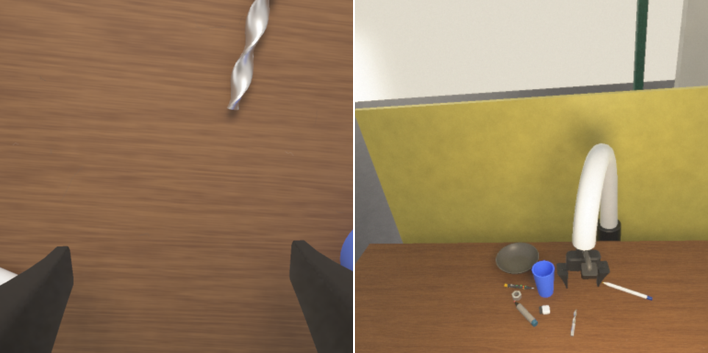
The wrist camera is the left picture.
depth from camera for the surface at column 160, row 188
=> The depth at the surface at column 160, row 188 is 19.4 centimeters.
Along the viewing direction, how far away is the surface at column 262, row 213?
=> The photo places the surface at column 262, row 213 at a depth of 20.2 centimeters.
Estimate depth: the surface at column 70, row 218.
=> The surface at column 70, row 218 has a depth from the camera of 19.7 centimeters.
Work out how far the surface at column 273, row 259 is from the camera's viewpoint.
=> The surface at column 273, row 259 has a depth from the camera of 21.1 centimeters.
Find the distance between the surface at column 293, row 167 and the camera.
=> As far as I can tell, the surface at column 293, row 167 is 19.4 centimeters from the camera.
